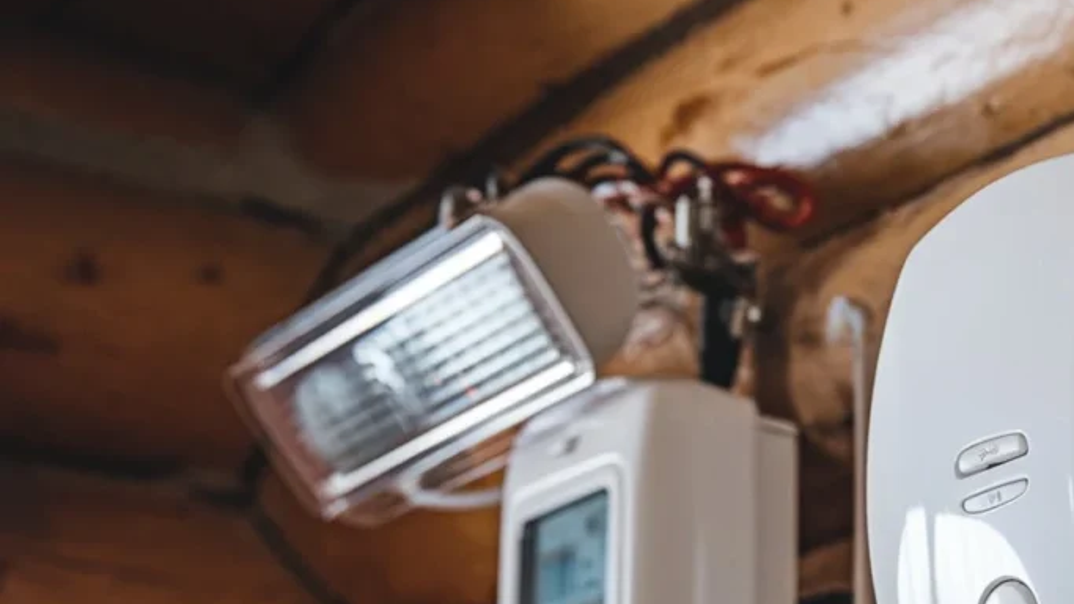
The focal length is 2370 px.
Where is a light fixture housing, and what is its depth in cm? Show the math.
Location: (441, 353)
Opposite edges: (275, 460), (620, 238)
Apparent size = √((620 − 275)² + (460 − 238)²) = 410 px
Physical size ≈ 11.1 cm
Distance = focal length × physical size ÷ apparent size = 2370 × 11.1 ÷ 410 = 64.2 cm
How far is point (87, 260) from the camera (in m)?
0.79
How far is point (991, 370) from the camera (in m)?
0.49
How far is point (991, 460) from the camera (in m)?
0.48
